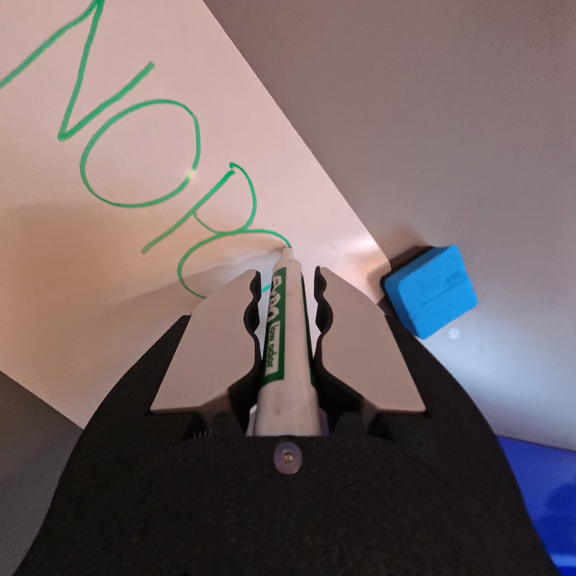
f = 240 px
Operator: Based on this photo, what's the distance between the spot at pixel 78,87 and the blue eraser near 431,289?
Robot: Estimated: 0.233 metres.
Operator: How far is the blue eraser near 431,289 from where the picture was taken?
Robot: Its depth is about 0.158 metres.
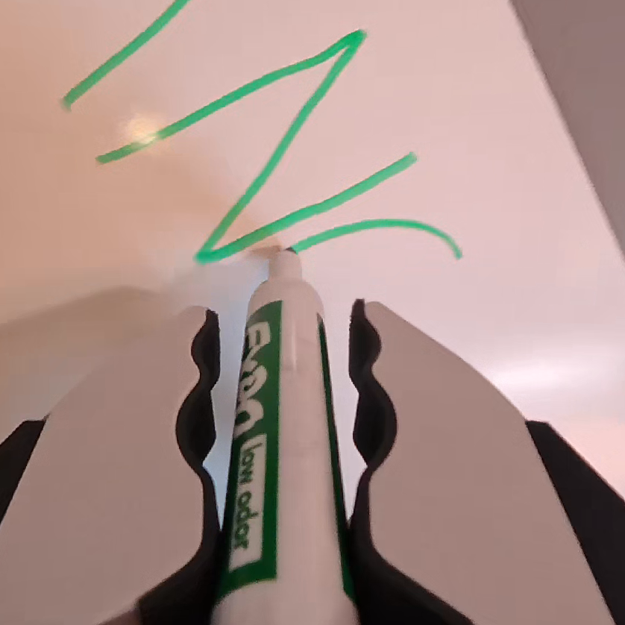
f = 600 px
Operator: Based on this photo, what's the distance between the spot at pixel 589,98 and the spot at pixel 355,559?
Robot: Estimated: 0.153 metres.
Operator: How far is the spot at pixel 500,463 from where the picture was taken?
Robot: Its depth is about 0.086 metres.
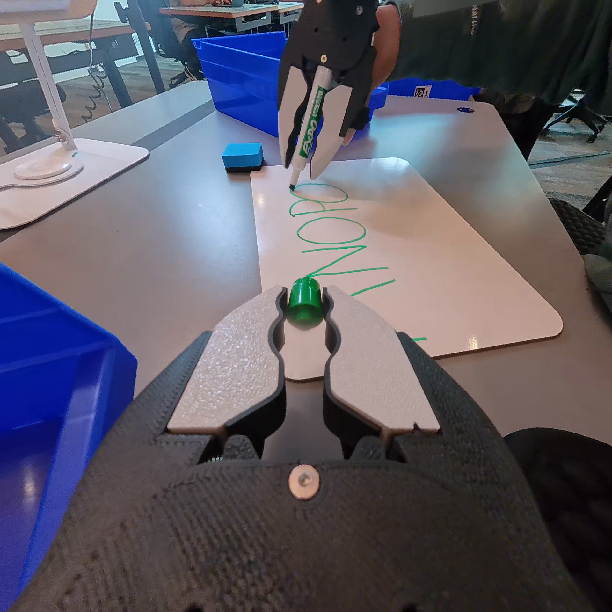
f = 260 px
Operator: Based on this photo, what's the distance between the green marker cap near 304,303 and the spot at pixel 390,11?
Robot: Estimated: 0.331 metres.
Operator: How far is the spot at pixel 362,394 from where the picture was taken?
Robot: Its depth is about 0.072 metres.
